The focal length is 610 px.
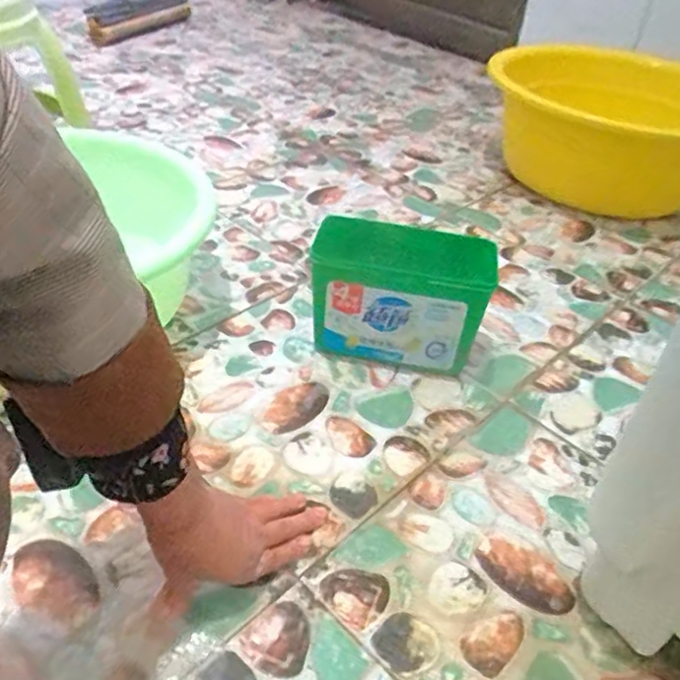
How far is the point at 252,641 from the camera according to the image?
0.442 meters

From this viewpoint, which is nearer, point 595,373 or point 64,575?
point 64,575

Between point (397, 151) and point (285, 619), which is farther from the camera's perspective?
point (397, 151)

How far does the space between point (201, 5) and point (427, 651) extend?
2019mm

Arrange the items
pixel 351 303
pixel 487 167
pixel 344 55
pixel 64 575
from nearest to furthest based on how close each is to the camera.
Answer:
1. pixel 64 575
2. pixel 351 303
3. pixel 487 167
4. pixel 344 55

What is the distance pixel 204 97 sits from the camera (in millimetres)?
1195

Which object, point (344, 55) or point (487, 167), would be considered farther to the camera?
point (344, 55)

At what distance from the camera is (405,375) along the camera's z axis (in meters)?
0.663

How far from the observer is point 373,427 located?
604mm

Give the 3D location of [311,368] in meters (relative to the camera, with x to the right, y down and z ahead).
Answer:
(-0.031, 0.031, 0.667)

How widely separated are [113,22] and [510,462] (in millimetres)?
1369

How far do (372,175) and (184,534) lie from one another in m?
0.786

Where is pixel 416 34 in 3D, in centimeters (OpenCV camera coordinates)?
(22.1, -88.7, 176.9)

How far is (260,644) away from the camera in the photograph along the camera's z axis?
44.1 centimetres

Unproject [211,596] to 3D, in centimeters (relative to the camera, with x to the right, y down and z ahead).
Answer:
(-9.9, 19.7, 46.9)

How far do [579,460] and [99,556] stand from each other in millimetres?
439

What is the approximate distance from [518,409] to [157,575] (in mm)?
382

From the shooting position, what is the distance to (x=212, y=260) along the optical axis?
81.9cm

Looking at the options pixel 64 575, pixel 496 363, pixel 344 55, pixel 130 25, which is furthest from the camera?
pixel 344 55

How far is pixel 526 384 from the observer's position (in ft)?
2.189

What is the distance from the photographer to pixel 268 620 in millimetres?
456

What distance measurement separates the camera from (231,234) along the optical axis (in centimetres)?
85.2

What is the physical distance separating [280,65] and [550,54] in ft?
2.022
